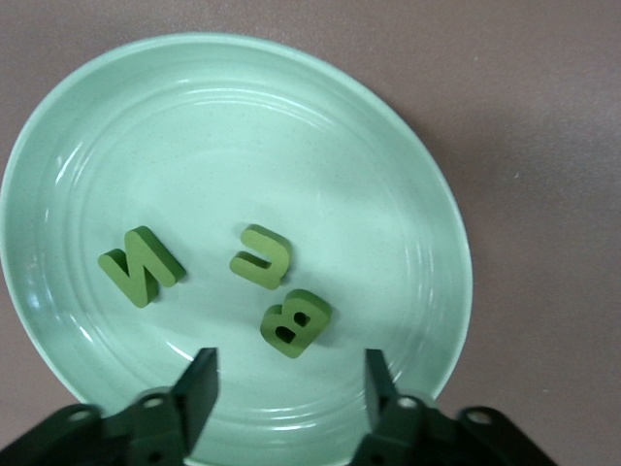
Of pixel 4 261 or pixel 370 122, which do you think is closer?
pixel 370 122

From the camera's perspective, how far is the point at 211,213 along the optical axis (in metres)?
0.167

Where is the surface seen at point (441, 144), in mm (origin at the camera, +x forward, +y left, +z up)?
(150, -51, 37)

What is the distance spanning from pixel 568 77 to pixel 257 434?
210 millimetres

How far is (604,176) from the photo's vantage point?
14.6 cm

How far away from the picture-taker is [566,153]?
145 mm

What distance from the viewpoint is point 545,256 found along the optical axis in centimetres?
16.0

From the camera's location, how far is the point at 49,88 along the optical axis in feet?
0.538

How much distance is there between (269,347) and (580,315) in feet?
0.471

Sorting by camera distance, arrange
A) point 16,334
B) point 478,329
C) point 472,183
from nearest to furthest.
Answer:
point 472,183
point 478,329
point 16,334

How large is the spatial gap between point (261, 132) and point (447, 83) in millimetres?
74

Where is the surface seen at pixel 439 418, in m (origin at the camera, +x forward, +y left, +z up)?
(0.113, -0.038, -0.055)

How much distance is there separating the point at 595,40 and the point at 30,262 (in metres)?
0.247

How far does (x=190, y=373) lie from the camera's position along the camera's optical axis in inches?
5.26

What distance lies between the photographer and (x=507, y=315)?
0.171 meters

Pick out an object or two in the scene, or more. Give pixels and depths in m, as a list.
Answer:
- pale green plate (407, 194): 0.142 m

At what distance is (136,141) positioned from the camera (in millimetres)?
158

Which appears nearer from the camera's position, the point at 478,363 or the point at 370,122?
the point at 370,122
